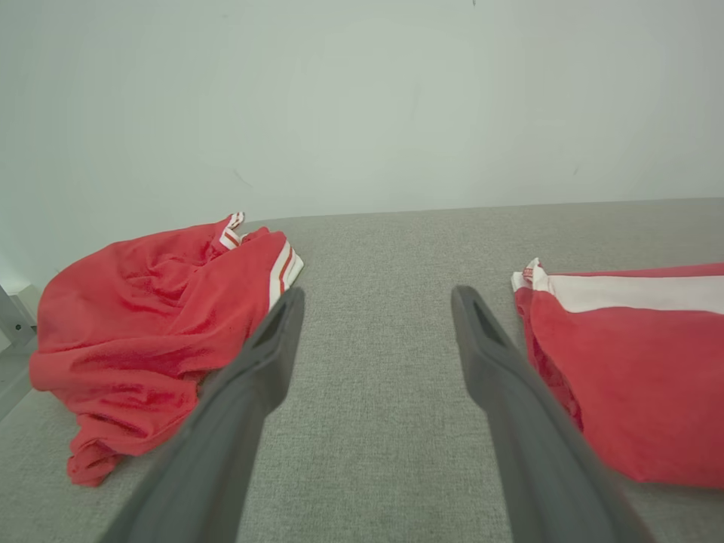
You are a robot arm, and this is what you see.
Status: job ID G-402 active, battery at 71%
Distance of the garment @ (705, 377) from camera < 30 cm? (Y/N) Y
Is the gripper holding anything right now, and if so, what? Nothing, it's empty
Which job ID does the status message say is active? The active job ID is G-402.
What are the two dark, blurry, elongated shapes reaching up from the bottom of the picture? The gripper's fingers
What's the depth to the spot at pixel (188, 212)? Report lengths in centimeters. Its depth is about 71.4 cm.
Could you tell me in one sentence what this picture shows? Two crumpled red cloth items with white trim lie on a grey surface in front of a pale wall, with two dark gripper fingers in the foreground.
From where this photo was taken, how far away is the spot at pixel (50, 363)? Report lengths in centimeters. Somewhere near 22.2 cm.
